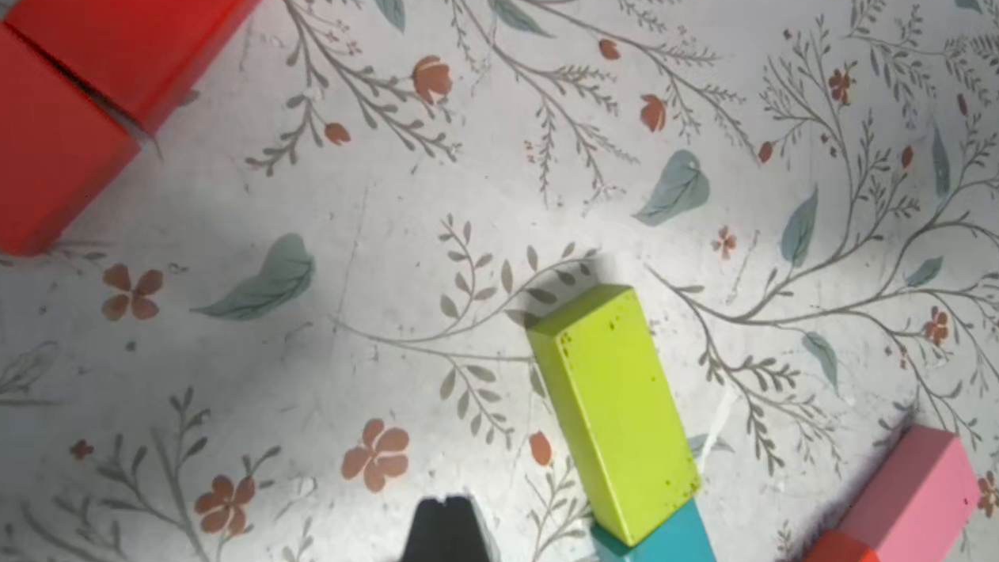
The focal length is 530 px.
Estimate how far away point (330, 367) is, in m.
0.131
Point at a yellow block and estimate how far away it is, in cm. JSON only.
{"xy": [594, 350], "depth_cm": 14.2}
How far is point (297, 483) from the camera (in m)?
0.127
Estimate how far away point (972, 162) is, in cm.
24.1
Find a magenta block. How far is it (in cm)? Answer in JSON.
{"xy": [911, 511], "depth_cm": 19.0}
